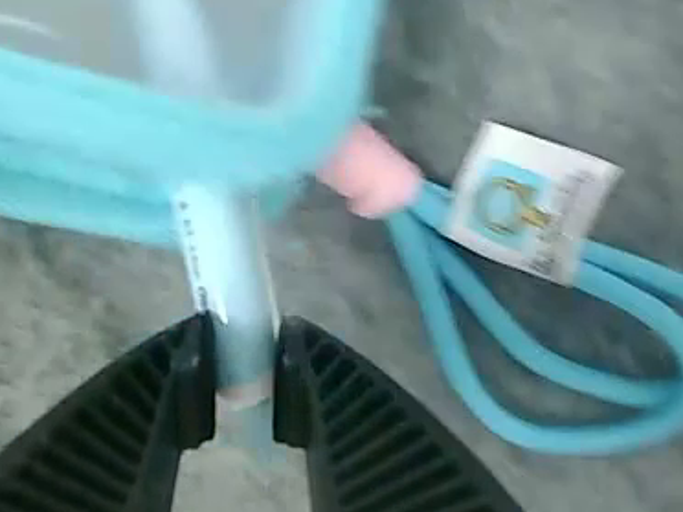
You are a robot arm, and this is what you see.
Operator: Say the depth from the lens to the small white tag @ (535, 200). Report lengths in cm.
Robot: Depth: 19 centimetres.
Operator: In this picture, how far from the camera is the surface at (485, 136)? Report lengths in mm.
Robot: 185 millimetres from the camera.
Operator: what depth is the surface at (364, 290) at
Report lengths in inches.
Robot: About 7 inches.
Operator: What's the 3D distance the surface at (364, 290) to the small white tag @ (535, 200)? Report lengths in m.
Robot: Roughly 0.04 metres in a straight line.
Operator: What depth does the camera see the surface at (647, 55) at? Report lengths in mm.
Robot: The camera is 188 millimetres from the surface at (647, 55).
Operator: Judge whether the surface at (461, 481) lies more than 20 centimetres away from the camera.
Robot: Nope.
